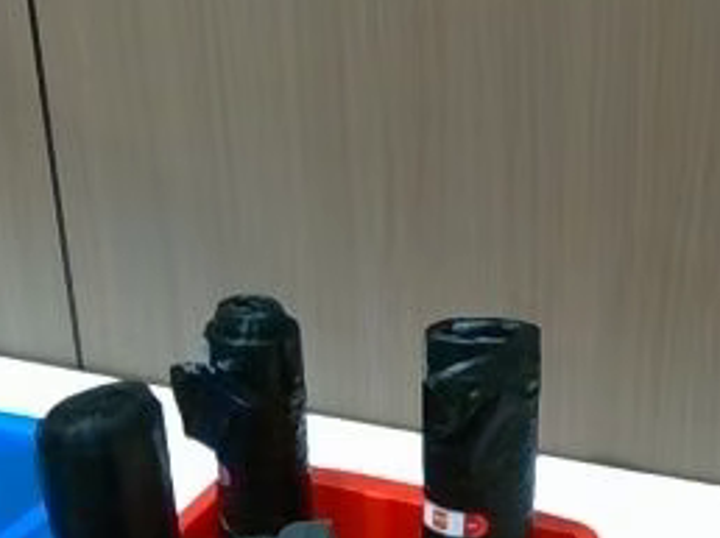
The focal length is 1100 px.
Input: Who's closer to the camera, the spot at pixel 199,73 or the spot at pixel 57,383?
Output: spot at pixel 199,73
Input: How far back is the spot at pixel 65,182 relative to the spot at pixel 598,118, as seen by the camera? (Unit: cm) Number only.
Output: 17.0
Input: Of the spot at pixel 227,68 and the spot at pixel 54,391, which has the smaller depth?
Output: spot at pixel 227,68
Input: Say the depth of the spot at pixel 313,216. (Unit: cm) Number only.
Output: 66.4
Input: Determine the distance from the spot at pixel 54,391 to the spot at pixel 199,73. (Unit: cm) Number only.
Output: 24.2
